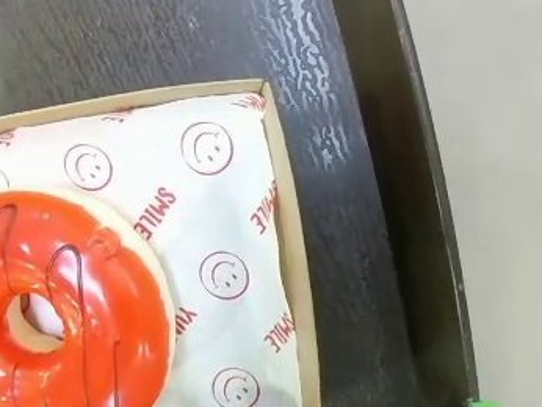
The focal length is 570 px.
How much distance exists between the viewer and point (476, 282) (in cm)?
44.1

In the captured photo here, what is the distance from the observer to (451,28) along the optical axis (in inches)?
16.50

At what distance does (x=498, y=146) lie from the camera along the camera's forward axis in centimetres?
43.1

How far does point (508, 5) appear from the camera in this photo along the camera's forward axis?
16.55 inches

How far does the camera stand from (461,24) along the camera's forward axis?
41.9 centimetres

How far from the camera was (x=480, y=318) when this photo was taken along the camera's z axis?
0.444 metres

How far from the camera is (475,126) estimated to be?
428 mm
